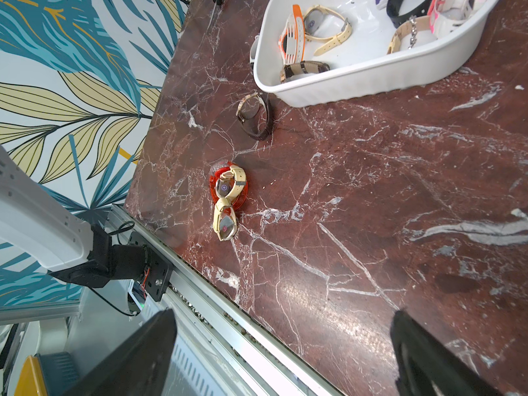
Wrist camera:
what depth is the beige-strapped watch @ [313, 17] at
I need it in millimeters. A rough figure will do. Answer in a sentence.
The depth of the beige-strapped watch @ [313, 17] is 318 millimetres.

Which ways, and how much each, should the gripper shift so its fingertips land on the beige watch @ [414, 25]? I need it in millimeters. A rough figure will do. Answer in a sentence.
Expressed in the hand's own frame, the displacement to the beige watch @ [414, 25] is 138 millimetres to the right, 131 millimetres up and 215 millimetres forward.

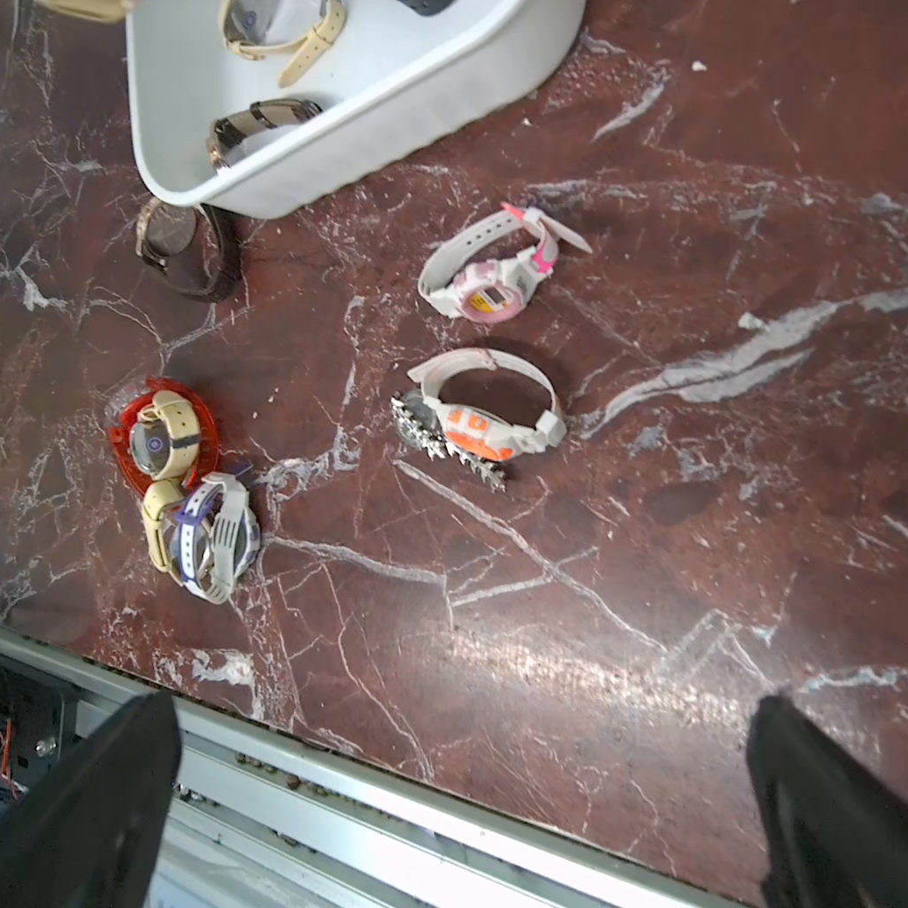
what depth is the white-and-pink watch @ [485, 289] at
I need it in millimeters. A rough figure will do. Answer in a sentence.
The depth of the white-and-pink watch @ [485, 289] is 254 millimetres.

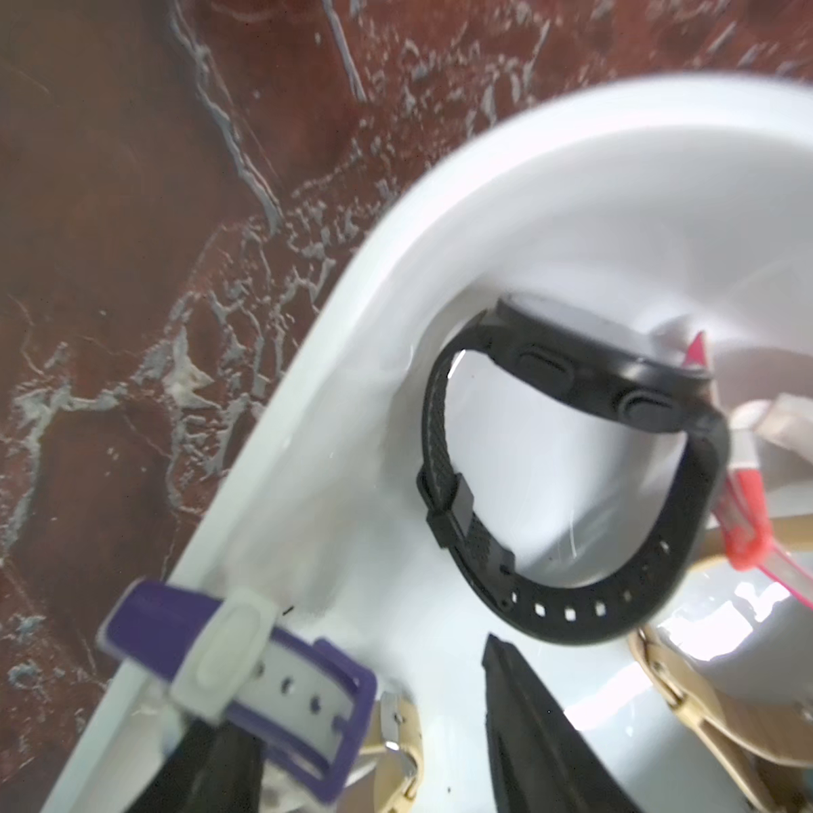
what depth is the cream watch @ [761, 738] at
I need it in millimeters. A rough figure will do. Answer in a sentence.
The depth of the cream watch @ [761, 738] is 109 millimetres.

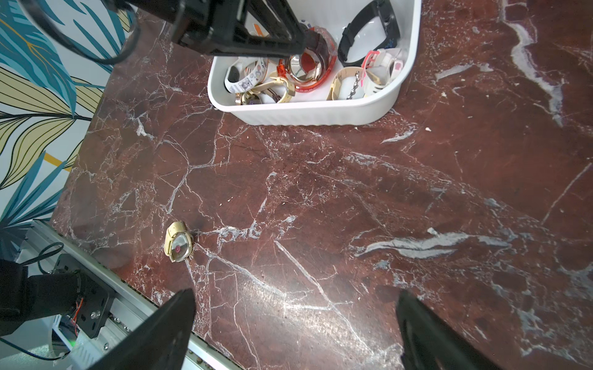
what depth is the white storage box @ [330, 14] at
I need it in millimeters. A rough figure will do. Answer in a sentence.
The depth of the white storage box is 283 millimetres.

